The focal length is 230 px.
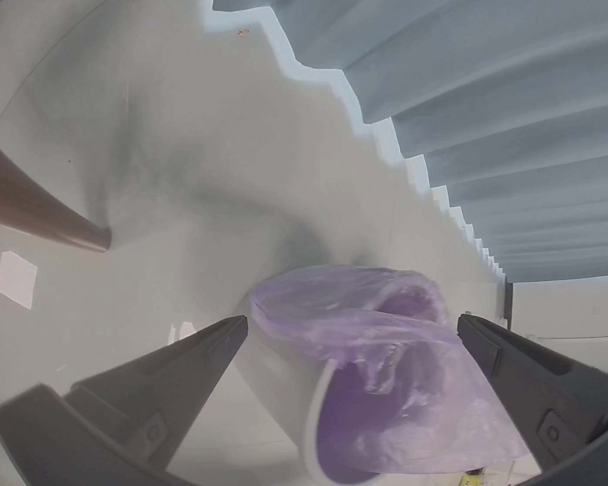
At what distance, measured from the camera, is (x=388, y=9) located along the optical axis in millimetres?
265

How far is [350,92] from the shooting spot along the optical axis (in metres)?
0.495

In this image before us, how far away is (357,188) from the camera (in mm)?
521

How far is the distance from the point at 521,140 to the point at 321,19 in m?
0.598

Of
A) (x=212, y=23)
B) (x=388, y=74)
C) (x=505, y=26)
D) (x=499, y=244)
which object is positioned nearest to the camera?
(x=505, y=26)

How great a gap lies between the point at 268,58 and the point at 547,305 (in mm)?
2869

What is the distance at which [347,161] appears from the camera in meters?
0.500

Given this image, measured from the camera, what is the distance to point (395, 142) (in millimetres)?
602

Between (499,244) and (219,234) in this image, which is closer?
(219,234)

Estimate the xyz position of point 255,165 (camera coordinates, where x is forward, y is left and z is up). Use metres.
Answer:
(0.374, 0.085, 0.128)

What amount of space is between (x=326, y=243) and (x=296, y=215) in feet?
0.291

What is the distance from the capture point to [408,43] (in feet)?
1.001

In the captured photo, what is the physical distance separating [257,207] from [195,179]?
10.6cm

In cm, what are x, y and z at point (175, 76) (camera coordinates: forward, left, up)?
(28.5, 21.6, 24.9)

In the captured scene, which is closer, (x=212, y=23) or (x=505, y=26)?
(x=505, y=26)

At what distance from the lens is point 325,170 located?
1.510ft

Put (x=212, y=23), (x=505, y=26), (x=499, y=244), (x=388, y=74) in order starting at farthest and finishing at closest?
1. (x=499, y=244)
2. (x=388, y=74)
3. (x=212, y=23)
4. (x=505, y=26)

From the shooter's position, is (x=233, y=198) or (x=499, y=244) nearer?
(x=233, y=198)

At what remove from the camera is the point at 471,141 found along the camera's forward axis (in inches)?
20.17

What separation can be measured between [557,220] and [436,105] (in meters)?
0.873

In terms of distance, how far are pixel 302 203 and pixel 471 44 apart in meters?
0.443

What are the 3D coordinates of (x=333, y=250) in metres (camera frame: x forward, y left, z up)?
(0.481, -0.061, -0.017)

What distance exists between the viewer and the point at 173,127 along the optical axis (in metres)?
0.296
